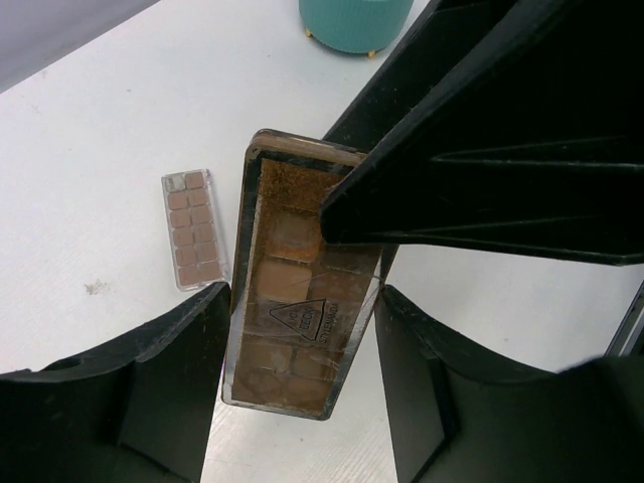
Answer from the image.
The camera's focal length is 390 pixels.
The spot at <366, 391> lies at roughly 37.6 centimeters from the camera.
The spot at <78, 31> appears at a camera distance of 49.7 centimeters.
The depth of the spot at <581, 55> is 7.5 centimeters.
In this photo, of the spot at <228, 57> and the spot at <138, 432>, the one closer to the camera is the spot at <138, 432>.
